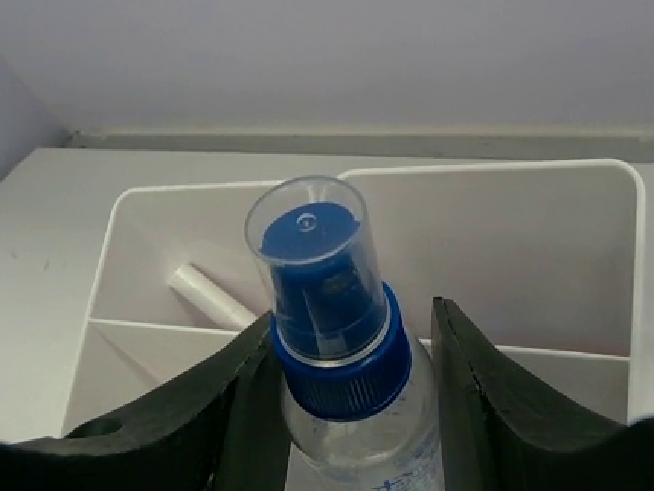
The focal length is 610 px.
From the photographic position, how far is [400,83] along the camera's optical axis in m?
0.41

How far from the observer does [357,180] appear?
192 mm

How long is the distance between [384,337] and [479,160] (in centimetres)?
30.0

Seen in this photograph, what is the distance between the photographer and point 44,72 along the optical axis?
0.62 meters

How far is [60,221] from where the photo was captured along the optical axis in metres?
0.54

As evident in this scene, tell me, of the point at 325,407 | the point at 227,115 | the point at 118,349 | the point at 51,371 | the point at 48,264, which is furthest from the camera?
the point at 227,115

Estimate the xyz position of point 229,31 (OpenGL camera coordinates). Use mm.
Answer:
(-72, 160, -455)

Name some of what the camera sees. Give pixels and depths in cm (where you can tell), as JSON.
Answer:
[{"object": "small clear bottle", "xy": [362, 432]}, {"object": "white organizer", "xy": [537, 249], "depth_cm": 18.3}, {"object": "thin white pen", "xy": [209, 295], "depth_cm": 26.2}]

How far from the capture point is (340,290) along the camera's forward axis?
9.5cm

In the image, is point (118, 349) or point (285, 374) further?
point (118, 349)

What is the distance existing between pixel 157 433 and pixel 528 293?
0.15m

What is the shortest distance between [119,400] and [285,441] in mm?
143

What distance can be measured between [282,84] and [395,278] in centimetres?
29.1

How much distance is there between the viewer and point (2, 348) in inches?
17.57

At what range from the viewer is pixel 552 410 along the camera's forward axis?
7.8 centimetres

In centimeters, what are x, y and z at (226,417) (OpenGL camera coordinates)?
(-1.4, -2.3, -8.4)

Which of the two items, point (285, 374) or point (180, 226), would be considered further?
point (180, 226)

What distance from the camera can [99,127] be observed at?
660 millimetres
